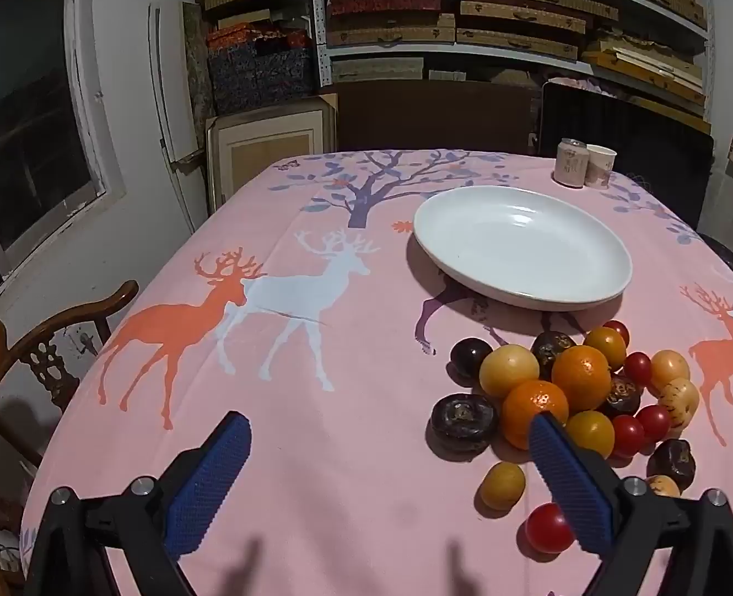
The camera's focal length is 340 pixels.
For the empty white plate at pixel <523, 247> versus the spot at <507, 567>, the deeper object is the empty white plate at pixel <523, 247>.
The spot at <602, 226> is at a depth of 0.35 m.
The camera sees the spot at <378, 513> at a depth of 0.17 m.
